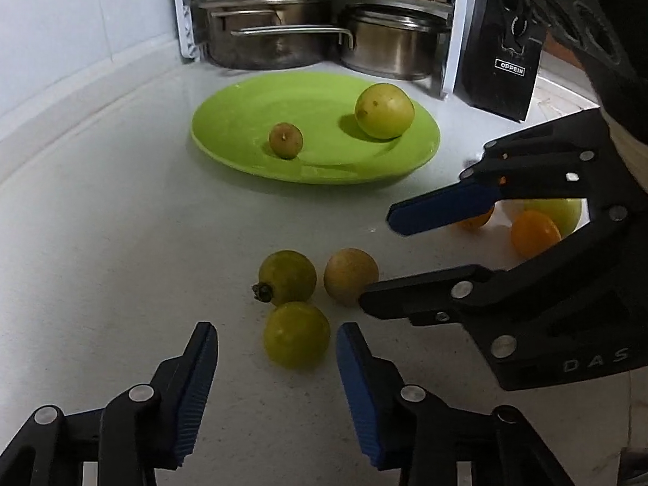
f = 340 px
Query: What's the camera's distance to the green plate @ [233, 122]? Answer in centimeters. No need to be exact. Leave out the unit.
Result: 29
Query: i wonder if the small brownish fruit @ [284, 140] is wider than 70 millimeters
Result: Nope.
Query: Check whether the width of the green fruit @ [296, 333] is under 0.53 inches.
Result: Nope.
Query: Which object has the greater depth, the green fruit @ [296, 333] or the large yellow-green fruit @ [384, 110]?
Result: large yellow-green fruit
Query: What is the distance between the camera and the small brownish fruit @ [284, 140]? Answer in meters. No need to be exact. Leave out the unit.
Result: 0.24
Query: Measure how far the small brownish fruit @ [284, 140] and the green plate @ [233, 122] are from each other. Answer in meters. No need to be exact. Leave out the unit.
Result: 0.08
